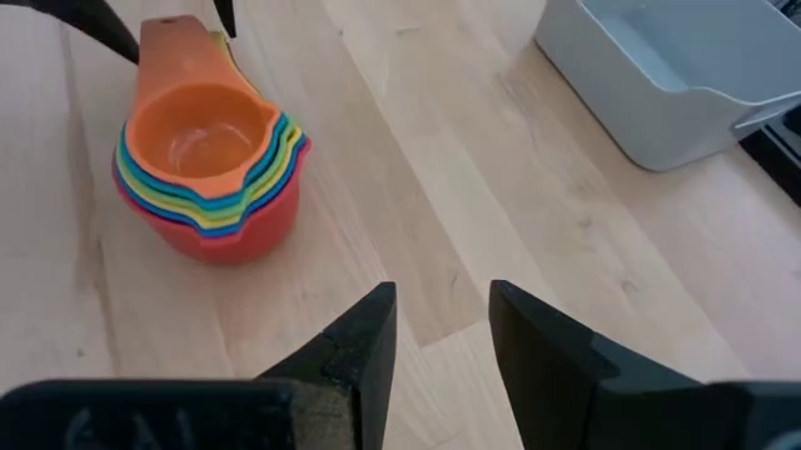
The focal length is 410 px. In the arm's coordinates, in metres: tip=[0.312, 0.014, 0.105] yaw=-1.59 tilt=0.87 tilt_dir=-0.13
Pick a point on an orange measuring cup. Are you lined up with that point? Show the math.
Orange measuring cup: at (202, 123)
Where the gripper would land, going straight down: (393, 370)
Gap right in the picture: about -0.102 m
Gap up in the picture: about 0.104 m
Picture right, in the arm's axes = (cos(yaw), sin(yaw)) = (cos(-1.59), sin(-1.59)) = (-0.019, -1.000)
Picture up, in the arm's axes = (-sin(yaw), cos(yaw)) = (1.000, -0.019)
Move = gap right * picture right + gap up * picture up = -0.102 * (-0.019, -1.000) + 0.104 * (1.000, -0.019) = (0.106, 0.100) m
New position = tip + move = (0.312, 0.014) + (0.106, 0.100) = (0.418, 0.114) m
Distance to move = sqrt(0.106^2 + 0.100^2) = 0.146 m
Lined up (within 0.02 m)? 0.146 >= 0.02, so no
